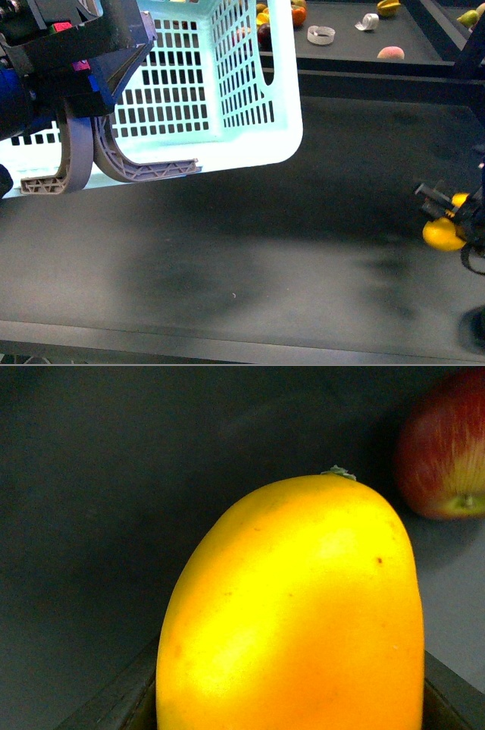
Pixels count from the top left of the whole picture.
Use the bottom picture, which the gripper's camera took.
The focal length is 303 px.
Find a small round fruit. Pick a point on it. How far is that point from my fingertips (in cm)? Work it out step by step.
Where the fingertips would meet: at (266, 619), depth ≈ 10.0 cm
Small round fruit: at (442, 441), depth ≈ 14.5 cm
Forward = object depth − fingertip depth = 14.5 − 10.0 = 4.5 cm
Right of the fingertips ≈ 8.9 cm
Down from the fingertips ≈ -7.6 cm
Distance = √(forward² + right² + down²) = √(4.5² + 8.9² + (-7.6)²) = 12.5 cm
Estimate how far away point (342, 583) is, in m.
0.06
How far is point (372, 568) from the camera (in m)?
0.06
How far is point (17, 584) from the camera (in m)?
0.27
